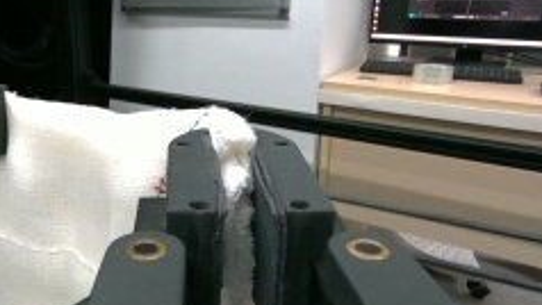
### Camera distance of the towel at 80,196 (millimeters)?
Its depth is about 151 millimeters.

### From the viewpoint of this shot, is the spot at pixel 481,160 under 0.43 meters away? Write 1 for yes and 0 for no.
0

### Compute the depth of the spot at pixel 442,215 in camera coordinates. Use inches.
About 56.6 inches from the camera.

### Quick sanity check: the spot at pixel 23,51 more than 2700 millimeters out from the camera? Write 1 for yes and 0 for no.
0

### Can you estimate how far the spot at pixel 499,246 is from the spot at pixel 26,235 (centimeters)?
142.1 centimeters

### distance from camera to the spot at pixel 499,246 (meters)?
Close to 1.395 meters.

